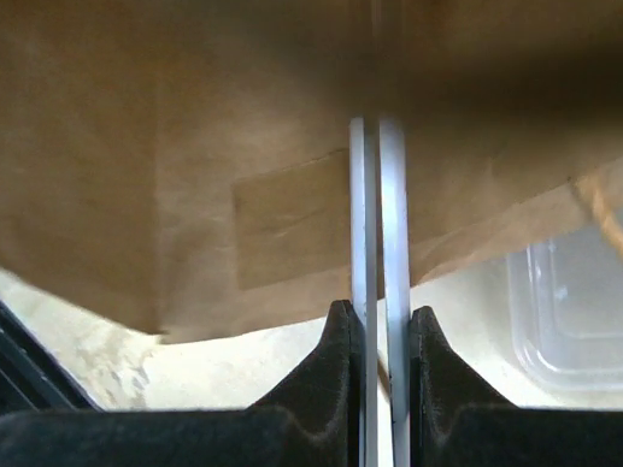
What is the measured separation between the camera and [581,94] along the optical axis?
150 millimetres

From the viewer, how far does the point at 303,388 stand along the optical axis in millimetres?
86

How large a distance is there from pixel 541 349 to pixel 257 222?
0.14 meters

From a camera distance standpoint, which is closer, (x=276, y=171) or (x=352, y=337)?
(x=352, y=337)

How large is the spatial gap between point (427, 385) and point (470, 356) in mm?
168

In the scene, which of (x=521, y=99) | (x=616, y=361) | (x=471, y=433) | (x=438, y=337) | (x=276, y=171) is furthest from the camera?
(x=616, y=361)

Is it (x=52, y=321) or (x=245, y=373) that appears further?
(x=52, y=321)

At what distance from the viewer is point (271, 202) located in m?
0.18

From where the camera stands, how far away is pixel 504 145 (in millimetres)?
150

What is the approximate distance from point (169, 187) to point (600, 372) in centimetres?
19.9

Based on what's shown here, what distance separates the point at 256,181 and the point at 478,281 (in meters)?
0.12

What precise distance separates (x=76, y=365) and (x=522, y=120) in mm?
289

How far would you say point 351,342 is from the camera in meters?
0.11

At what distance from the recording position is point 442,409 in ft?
0.24

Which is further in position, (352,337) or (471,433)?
(352,337)

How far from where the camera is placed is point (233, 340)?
0.29 metres

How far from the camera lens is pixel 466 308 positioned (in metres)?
0.24

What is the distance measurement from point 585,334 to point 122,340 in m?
0.25

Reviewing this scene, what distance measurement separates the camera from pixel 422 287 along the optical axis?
247 millimetres

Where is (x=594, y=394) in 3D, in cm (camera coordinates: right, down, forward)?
(12.9, 7.4, 21.8)

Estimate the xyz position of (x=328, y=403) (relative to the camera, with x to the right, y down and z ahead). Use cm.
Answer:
(0.3, 2.6, 7.8)

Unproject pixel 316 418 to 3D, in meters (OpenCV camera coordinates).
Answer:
(0.001, 0.026, 0.072)

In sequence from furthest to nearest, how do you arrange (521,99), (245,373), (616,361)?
(245,373), (616,361), (521,99)
